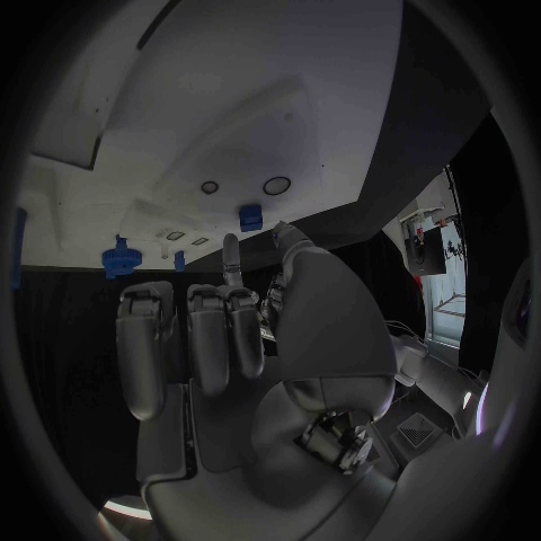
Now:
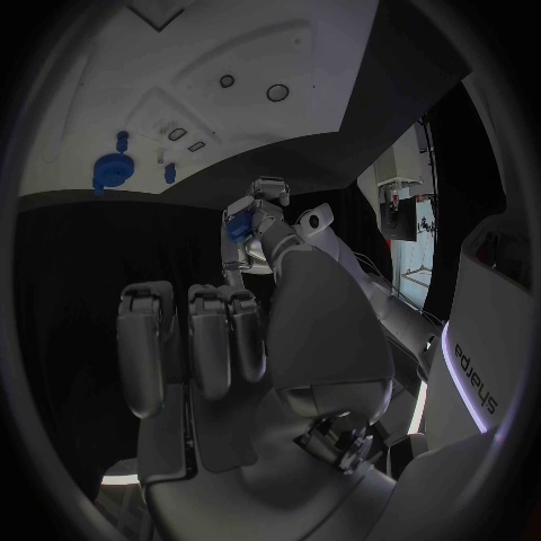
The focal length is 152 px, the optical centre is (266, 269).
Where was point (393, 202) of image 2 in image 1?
[418, 236]
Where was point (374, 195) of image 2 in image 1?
[398, 233]
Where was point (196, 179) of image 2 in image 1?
[210, 259]
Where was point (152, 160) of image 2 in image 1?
[159, 252]
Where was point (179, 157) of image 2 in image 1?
[185, 248]
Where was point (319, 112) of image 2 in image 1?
[332, 190]
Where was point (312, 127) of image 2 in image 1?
[326, 205]
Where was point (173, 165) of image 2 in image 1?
[181, 252]
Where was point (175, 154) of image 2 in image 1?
[180, 247]
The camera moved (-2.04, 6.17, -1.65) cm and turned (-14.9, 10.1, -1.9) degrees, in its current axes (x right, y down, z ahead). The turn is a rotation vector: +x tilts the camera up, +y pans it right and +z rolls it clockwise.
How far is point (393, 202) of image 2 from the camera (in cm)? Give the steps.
In image 1: (418, 236)
Lens distortion: too large to triangulate
Depth: about 129.2 cm
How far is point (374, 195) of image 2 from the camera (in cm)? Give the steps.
In image 1: (398, 233)
Lens distortion: too large to triangulate
Depth: about 146.0 cm
